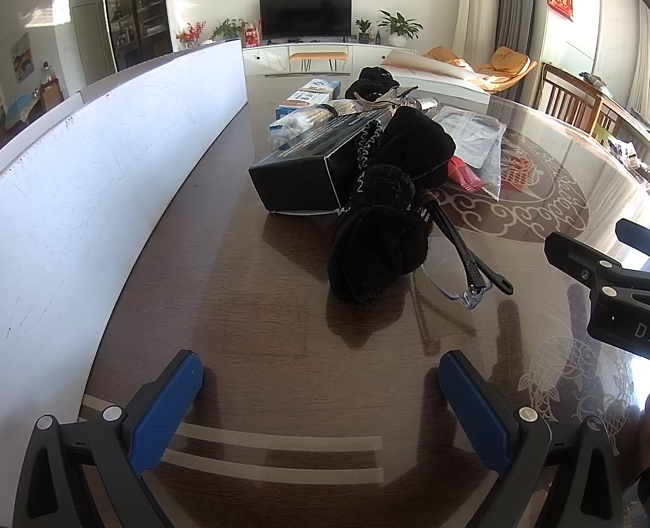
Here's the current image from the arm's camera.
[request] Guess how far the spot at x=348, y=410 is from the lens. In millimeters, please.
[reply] approximately 97 millimeters
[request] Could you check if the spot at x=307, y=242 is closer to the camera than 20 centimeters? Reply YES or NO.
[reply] YES
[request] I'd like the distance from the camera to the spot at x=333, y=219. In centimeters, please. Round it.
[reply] approximately 17 centimeters
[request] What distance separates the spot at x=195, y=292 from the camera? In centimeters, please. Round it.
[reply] approximately 13 centimeters
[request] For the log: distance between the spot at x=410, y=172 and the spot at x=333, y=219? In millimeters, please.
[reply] approximately 58 millimeters
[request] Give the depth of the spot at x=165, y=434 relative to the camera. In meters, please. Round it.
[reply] approximately 0.07 meters
